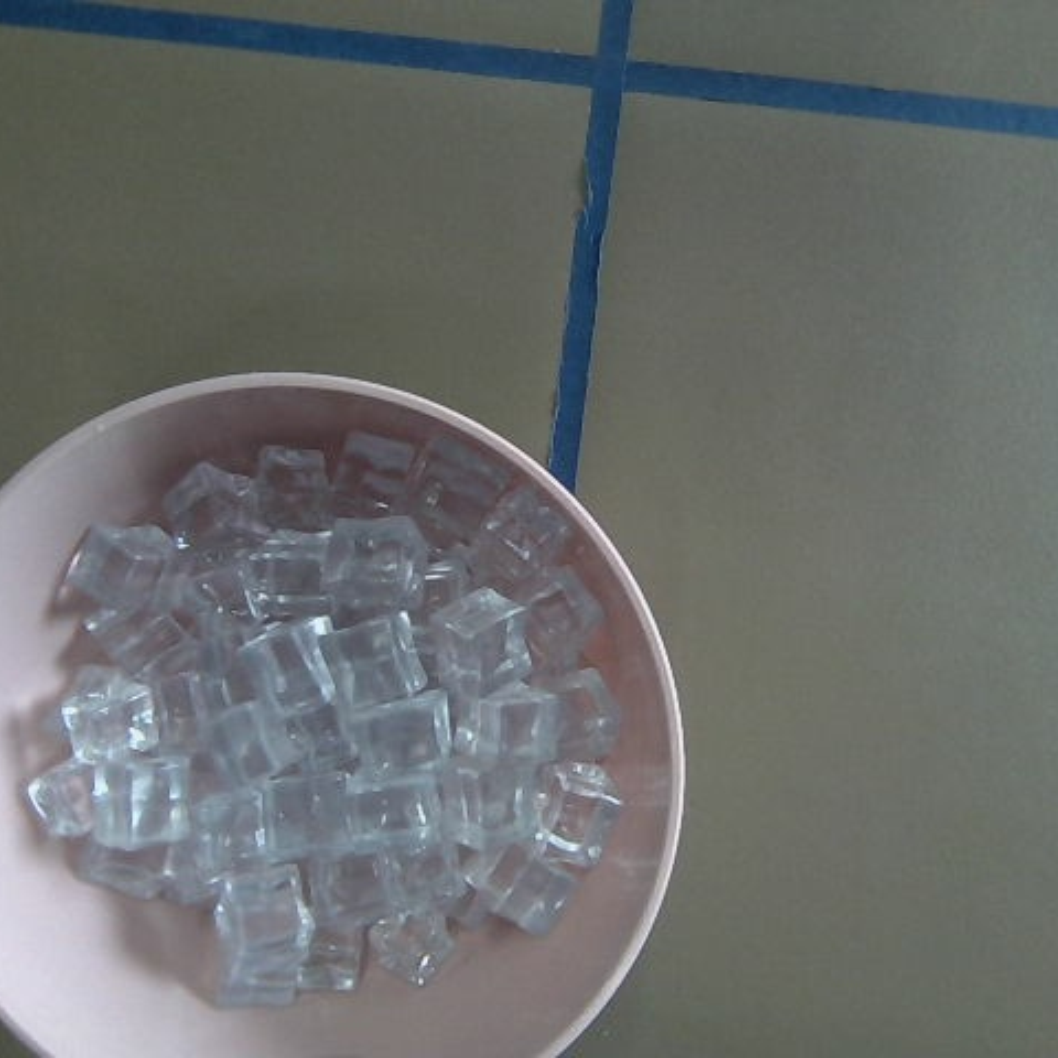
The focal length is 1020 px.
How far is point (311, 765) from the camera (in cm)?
29.7
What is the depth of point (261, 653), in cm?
29.8
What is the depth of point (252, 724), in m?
0.299
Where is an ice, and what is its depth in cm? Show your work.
Position in the image: (479, 629)
Opposite edges: (474, 590), (488, 693)
Span in pixels = √((488 − 474)² + (693 − 590)²) = 104 px
Physical span ≈ 3.0 cm
Depth = focal length × physical span ÷ span in pixels = 1020 × 3.0 ÷ 104 = 29.4 cm
